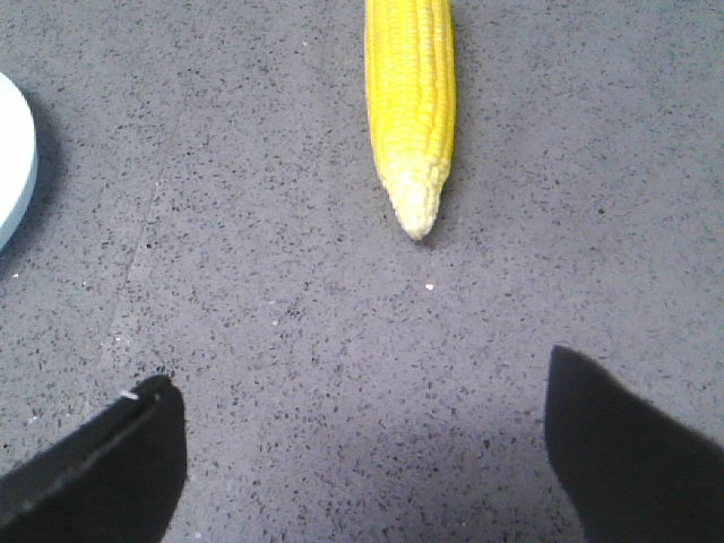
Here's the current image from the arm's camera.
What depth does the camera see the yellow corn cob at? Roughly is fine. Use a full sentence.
The yellow corn cob has a depth from the camera of 280 mm.
